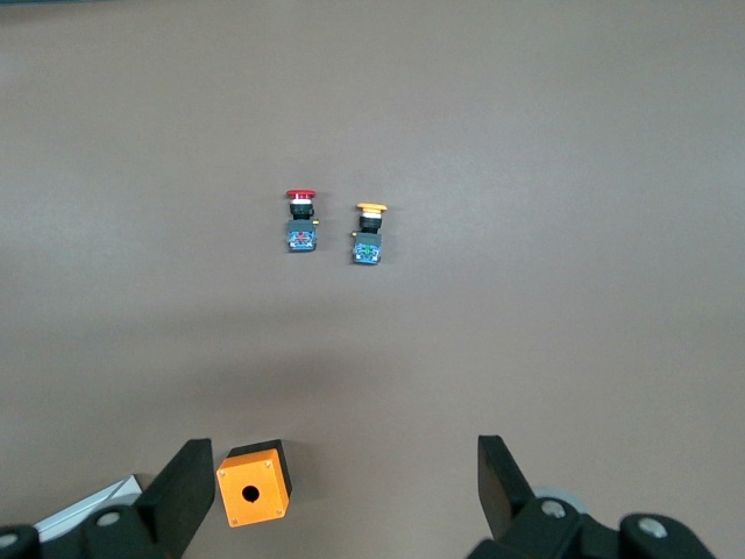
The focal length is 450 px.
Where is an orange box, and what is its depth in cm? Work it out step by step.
Pixel: (252, 476)
Edges: (247, 446), (262, 521)
Size in pixels = √((262 − 247)² + (521 − 446)²) = 76 px
Actual size ≈ 9.5 cm
Distance = focal length × actual size / size in pixels = 450 × 9.5 / 76 = 56.2 cm
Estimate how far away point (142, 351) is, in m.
0.61
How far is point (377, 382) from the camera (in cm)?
62.1
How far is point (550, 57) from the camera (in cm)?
58.9
